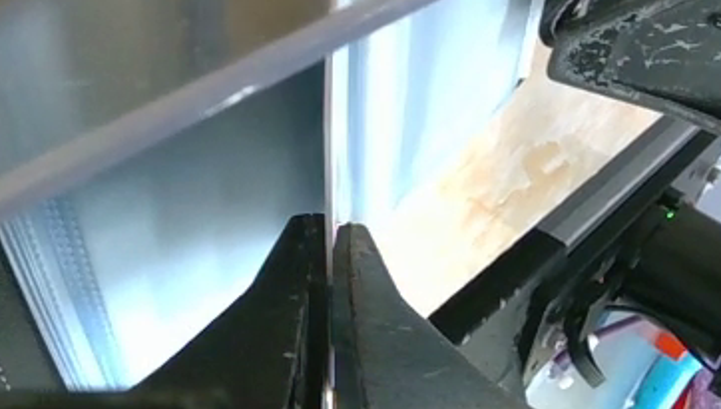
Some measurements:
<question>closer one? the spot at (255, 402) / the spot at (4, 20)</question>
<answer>The nearer one is the spot at (255, 402).</answer>
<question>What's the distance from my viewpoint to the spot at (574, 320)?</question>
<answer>The camera is 415 mm from the spot at (574, 320).</answer>
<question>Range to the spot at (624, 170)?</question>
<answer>The spot at (624, 170) sits about 400 mm away.</answer>
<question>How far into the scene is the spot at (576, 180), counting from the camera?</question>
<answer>The camera is 350 mm from the spot at (576, 180).</answer>
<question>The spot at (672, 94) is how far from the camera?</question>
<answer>That's 197 mm.</answer>
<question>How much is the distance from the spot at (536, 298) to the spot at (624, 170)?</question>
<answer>Roughly 74 mm.</answer>
